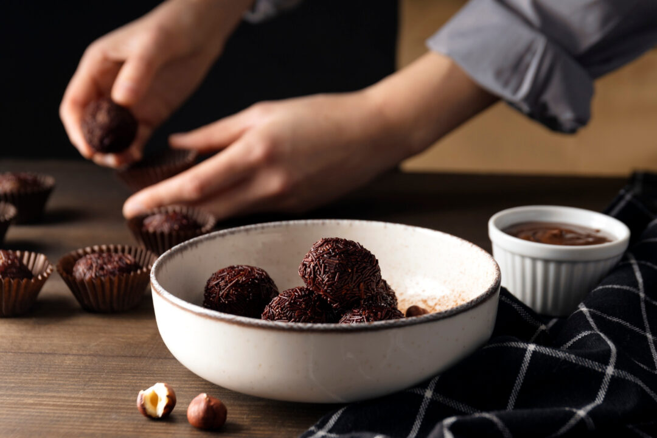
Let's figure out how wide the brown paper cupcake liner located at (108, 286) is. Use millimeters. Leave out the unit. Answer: 43
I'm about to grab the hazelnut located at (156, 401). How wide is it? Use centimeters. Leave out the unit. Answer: 1.4
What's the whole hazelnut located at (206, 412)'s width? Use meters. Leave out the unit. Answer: 0.016
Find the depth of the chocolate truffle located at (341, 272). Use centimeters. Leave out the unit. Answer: 48.5
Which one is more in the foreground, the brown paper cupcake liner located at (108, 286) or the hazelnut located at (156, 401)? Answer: hazelnut
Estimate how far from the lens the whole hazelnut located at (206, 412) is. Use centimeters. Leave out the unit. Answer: 44.5
